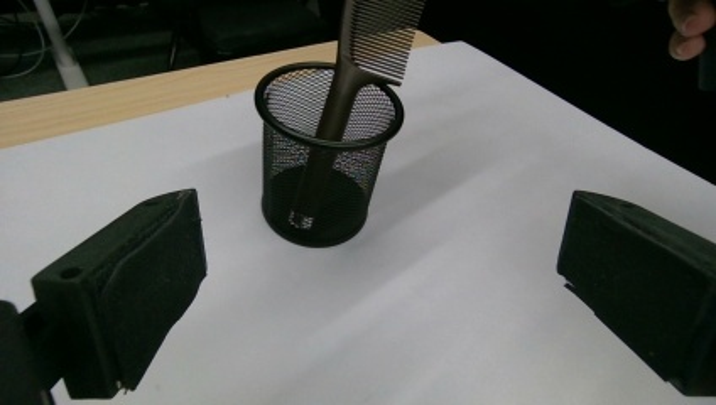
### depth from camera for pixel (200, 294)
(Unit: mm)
approximately 229 millimetres

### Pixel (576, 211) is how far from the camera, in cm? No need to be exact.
approximately 9 centimetres

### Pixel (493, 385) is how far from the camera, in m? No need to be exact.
approximately 0.22 metres

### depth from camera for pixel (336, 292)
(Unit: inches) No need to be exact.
approximately 10 inches

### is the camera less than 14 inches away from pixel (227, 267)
yes

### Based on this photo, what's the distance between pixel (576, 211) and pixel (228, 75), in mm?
approximately 432 millimetres

